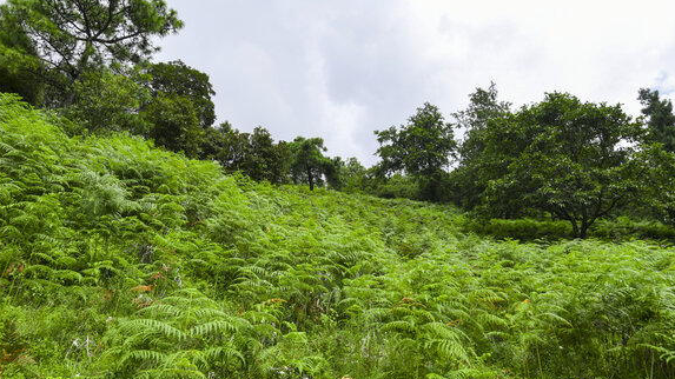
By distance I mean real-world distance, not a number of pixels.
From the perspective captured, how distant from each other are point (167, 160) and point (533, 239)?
1426cm

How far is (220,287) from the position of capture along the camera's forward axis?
482 cm

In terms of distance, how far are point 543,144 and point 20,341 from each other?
16.3 meters

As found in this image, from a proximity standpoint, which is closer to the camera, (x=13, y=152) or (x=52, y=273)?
(x=52, y=273)

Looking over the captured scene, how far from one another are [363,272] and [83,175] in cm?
548

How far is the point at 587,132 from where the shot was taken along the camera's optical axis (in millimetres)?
12805

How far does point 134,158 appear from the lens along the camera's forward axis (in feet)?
24.7

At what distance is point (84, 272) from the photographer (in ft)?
12.8

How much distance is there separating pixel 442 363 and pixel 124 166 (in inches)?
303

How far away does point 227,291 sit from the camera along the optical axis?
4.53 m

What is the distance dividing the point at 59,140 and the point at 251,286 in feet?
21.8

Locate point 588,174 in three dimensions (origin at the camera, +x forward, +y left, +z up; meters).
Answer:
(11.37, -9.92, 0.59)

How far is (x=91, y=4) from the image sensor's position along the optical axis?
13.8 meters

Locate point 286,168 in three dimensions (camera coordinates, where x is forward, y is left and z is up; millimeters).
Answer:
(19539, 3292, 1368)

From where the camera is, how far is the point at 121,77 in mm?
12815

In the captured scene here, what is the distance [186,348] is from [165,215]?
3.93m

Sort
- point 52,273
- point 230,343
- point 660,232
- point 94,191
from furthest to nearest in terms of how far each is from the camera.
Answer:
1. point 660,232
2. point 94,191
3. point 52,273
4. point 230,343

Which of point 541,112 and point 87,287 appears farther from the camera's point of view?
point 541,112

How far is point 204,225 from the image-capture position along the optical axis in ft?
21.2

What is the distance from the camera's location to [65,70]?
44.0ft

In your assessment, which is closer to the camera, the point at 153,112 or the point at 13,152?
the point at 13,152

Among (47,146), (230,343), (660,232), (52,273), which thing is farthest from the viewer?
(660,232)

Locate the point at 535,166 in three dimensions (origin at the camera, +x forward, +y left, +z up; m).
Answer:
(12.50, -8.57, 1.00)
